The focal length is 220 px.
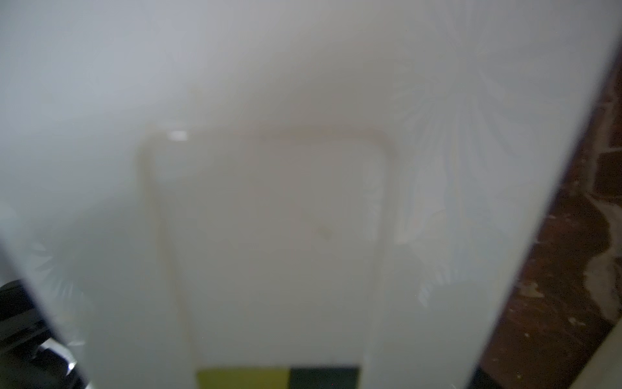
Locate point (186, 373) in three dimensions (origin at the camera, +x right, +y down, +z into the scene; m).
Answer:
(-0.067, 0.095, 0.122)

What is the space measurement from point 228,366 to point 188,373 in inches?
2.93

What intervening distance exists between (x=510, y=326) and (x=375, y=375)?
84mm

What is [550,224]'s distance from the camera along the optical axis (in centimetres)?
10.6

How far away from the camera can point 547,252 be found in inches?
4.34

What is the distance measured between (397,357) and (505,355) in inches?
5.06

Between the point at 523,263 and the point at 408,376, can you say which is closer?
the point at 408,376

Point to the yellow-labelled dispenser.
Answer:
(302, 100)

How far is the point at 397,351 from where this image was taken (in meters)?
0.068

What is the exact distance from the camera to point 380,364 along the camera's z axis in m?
0.082

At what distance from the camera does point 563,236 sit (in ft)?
0.348

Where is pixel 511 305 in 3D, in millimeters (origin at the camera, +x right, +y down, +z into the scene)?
(117, 61, 124)

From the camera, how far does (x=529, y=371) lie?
0.444 feet

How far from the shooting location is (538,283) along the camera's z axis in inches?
4.57

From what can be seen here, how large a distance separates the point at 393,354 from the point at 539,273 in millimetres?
106

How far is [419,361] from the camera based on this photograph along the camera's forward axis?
11.6 centimetres
